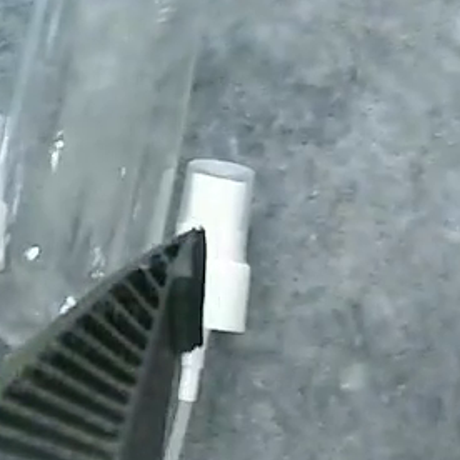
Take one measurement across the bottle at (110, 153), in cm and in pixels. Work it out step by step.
Real size: about 5.0 cm
Edge pixels: (4, 134), (175, 165)
Apparent size = sqrt((175 - 4)^2 + (165 - 134)^2) = 174 px
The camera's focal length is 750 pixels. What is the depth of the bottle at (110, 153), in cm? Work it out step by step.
Depth = focal length * real size / apparent size = 750 * 5.0 / 174 = 21.6 cm
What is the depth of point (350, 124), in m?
0.21
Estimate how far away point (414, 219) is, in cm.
20.3
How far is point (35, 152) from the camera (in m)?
0.21
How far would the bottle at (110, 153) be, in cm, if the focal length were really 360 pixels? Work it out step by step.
Depth = focal length * real size / apparent size = 360 * 5.0 / 174 = 10.3 cm
